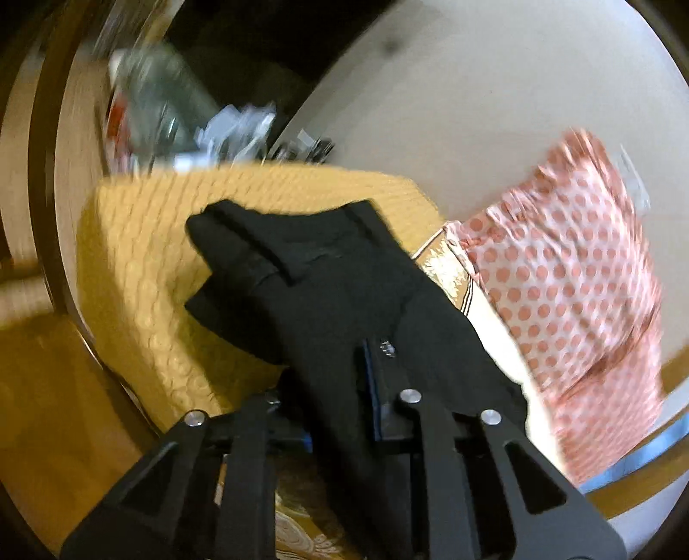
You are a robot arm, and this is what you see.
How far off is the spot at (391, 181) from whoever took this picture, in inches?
That's 16.3 inches.
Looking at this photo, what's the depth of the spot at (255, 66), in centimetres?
I'd say 49.0 centimetres.
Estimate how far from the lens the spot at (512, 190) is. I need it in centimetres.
I'd say 45.3 centimetres.
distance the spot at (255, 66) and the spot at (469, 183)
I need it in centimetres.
About 62.0 centimetres.
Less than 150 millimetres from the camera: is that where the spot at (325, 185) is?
No
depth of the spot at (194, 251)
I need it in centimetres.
The camera is 12.1 centimetres from the spot at (194, 251).
